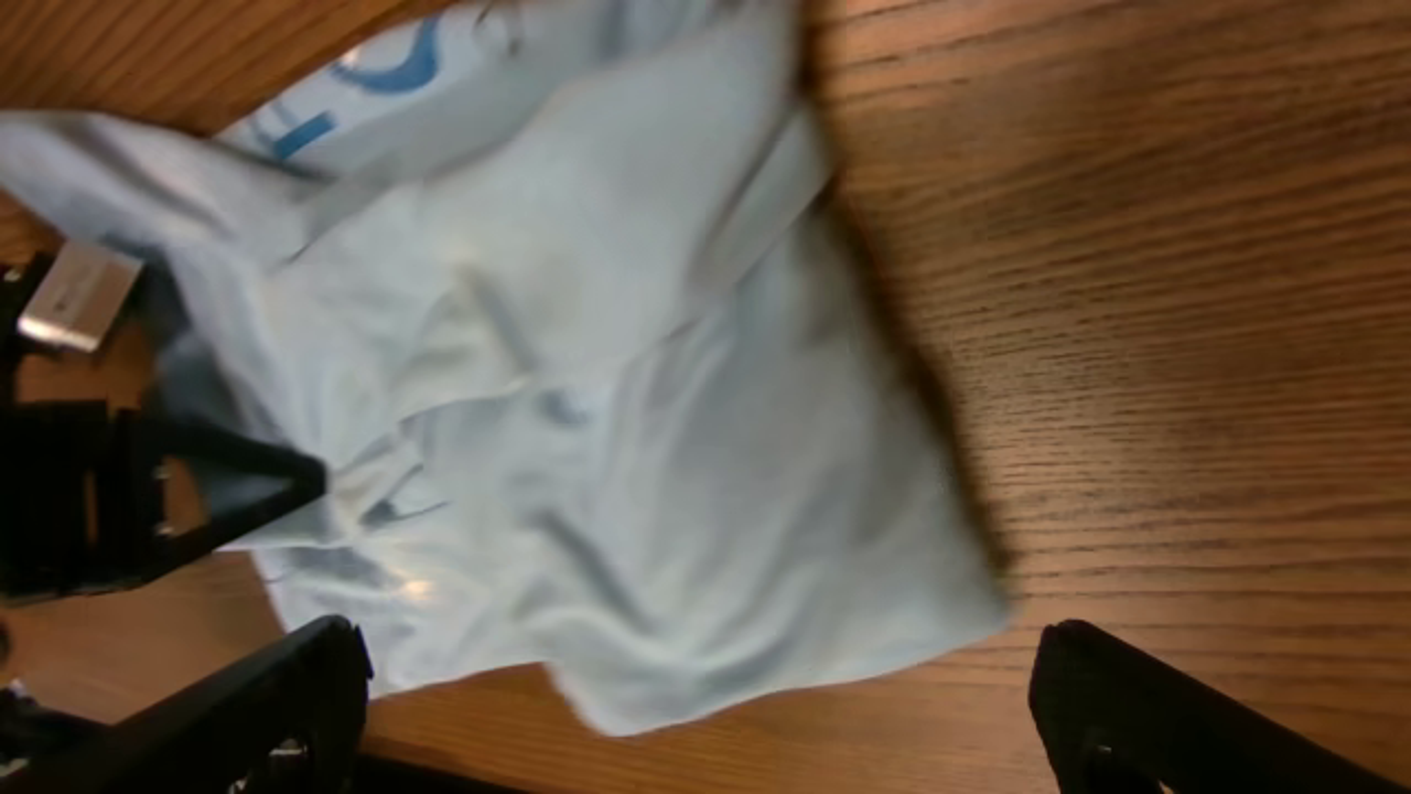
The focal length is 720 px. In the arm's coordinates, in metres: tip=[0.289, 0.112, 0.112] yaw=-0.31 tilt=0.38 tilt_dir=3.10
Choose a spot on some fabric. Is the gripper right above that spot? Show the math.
Fabric: at (532, 316)
Where the gripper would land: (863, 312)
Error right in the image: about -0.104 m
Error up in the image: about -0.016 m
Image right, in the arm's axes = (cos(yaw), sin(yaw)) = (cos(-0.31), sin(-0.31)) = (0.952, -0.305)
Image up, in the arm's axes = (-sin(yaw), cos(yaw)) = (0.305, 0.952)
Move = error right * image right + error up * image up = -0.104 * (0.952, -0.305) + (-0.016) * (0.305, 0.952) = (-0.104, 0.016) m
Target = tip + move = (0.289, 0.112) + (-0.104, 0.016) = (0.185, 0.128) m
Distance to move = sqrt((-0.104)^2 + 0.016^2) = 0.105 m
Lined up (within 0.02 m)? 0.105 >= 0.02, so no
